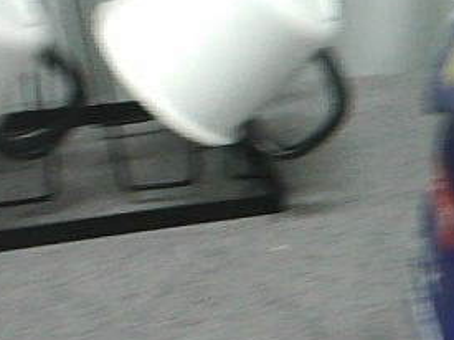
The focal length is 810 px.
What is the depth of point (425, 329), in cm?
25.8
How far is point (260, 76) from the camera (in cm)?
40.3
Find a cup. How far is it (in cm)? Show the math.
Location: (230, 9)
Edge pixels: (98, 42), (332, 42)
Apparent size = 332 - 98 = 234 px
True size ≈ 11.7 cm
Distance = focal length × true size / apparent size = 810 × 11.7 / 234 = 40.5 cm
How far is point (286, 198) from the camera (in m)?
0.505
